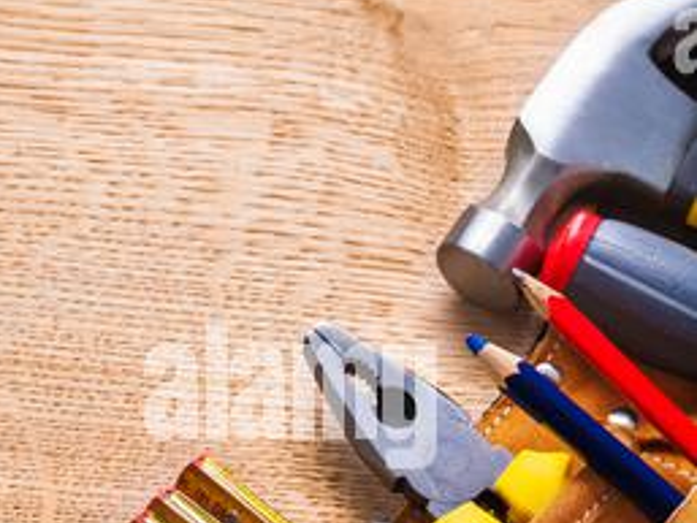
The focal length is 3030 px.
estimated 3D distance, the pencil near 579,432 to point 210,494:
10.8 centimeters
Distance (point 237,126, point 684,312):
15.8 centimeters
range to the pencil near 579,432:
82.3 centimeters
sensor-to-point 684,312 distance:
85.5 centimeters
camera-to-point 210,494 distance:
85.8 centimeters
